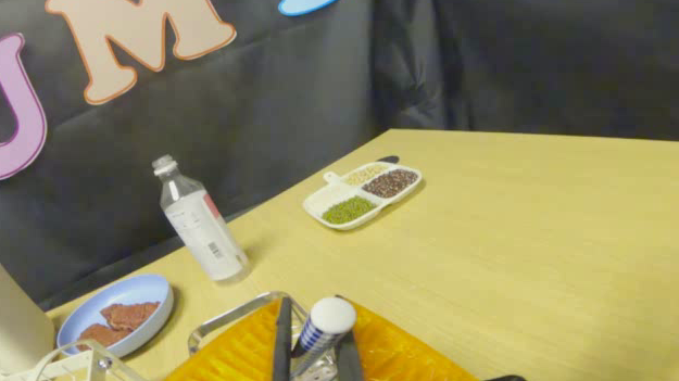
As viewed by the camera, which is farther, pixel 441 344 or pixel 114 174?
pixel 114 174

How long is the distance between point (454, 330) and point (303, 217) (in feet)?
1.240

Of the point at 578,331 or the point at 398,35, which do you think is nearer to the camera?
the point at 578,331

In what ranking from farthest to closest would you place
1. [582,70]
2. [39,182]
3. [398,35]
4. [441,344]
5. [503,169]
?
1. [398,35]
2. [582,70]
3. [39,182]
4. [503,169]
5. [441,344]

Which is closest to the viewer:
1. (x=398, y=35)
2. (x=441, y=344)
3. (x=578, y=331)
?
(x=578, y=331)

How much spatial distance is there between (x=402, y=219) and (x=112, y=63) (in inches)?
26.27

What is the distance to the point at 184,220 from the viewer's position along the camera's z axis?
0.394m

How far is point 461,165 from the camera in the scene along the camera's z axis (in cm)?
52.9

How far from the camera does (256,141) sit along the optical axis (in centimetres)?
78.3

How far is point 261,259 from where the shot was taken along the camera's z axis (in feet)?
1.627

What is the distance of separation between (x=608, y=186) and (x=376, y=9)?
2.471 feet

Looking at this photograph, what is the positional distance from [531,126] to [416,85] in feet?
1.172

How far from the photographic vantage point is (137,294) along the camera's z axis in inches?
17.90

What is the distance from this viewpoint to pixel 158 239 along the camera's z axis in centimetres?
73.3

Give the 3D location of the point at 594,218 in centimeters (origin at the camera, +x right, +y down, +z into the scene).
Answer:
(24.8, 3.7, 27.9)

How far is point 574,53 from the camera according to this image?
0.673m

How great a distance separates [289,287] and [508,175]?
0.323 metres

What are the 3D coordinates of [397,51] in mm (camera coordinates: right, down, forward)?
(156, -412, 854)

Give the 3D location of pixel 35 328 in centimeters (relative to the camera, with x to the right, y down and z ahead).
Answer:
(-44.4, 25.4, 34.3)

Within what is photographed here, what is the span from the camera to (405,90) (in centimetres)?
88.6

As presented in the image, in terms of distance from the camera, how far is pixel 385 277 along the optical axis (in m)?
0.353

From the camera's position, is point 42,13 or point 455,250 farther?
point 42,13

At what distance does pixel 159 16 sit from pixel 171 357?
73.5 centimetres
